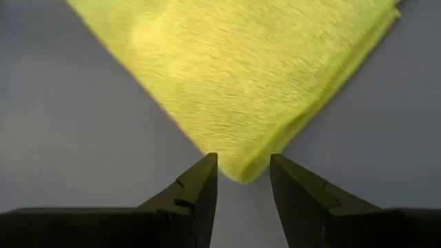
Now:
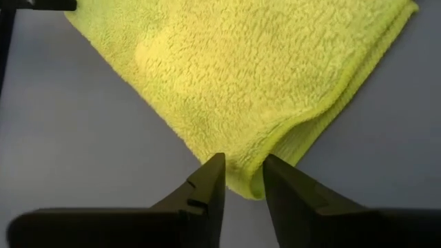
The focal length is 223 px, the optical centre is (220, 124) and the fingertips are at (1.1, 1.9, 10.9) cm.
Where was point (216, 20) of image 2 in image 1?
[213, 9]
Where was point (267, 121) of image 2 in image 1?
[258, 109]
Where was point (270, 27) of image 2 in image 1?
[266, 21]
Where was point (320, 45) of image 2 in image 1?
[311, 42]
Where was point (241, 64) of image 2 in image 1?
[236, 54]
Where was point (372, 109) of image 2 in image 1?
[354, 103]
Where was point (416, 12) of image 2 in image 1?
[398, 18]
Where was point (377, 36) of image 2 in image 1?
[362, 39]
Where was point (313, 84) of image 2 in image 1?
[303, 79]
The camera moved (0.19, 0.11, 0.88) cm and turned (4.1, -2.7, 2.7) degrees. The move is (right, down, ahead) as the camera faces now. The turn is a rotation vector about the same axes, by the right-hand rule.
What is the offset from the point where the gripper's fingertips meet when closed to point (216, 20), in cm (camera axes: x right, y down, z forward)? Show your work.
In image 1: (213, 9)
Lens distortion: small
Corrected for the turn = (213, 9) rotated by (-4.1, 2.7, -2.7) degrees = (219, 29)
Shift in y = 29 - 20 = 9 px, too small to triangulate
Estimated depth ≈ 15.0 cm
Right of the camera = (x - centre x) · depth / focal length = (216 - 220) · 15.0 / 223 = -0.3 cm
Down from the camera = (y - centre y) · depth / focal length = (20 - 124) · 15.0 / 223 = -7.0 cm
From the fingertips = (right, down, depth) - fingertips = (-0.3, -7.0, 15.0) - (1.1, 1.9, 10.9) = (-1.4, -8.9, 4.1) cm
Between the fingers? no
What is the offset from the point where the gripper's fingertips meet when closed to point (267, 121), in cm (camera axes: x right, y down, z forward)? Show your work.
In image 1: (258, 109)
Lens distortion: small
Corrected for the turn = (258, 109) rotated by (-4.1, 2.7, -2.7) degrees = (268, 123)
Shift in y = 123 - 121 = 2 px, too small to triangulate
Estimated depth ≈ 11.6 cm
Right of the camera = (x - centre x) · depth / focal length = (267 - 220) · 11.6 / 223 = 2.4 cm
Down from the camera = (y - centre y) · depth / focal length = (121 - 124) · 11.6 / 223 = -0.2 cm
From the fingertips = (right, down, depth) - fingertips = (2.4, -0.2, 11.6) - (1.1, 1.9, 10.9) = (1.3, -2.1, 0.7) cm
Between the fingers? maybe
